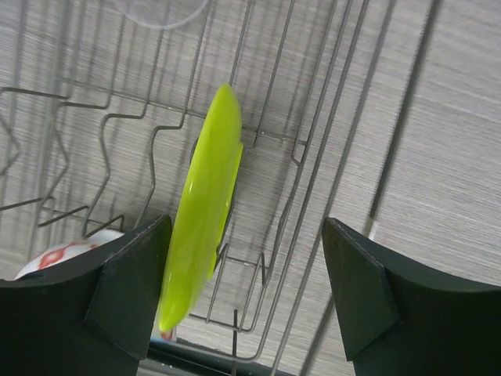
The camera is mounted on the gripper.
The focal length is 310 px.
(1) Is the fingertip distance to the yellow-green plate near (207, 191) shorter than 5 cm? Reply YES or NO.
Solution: YES
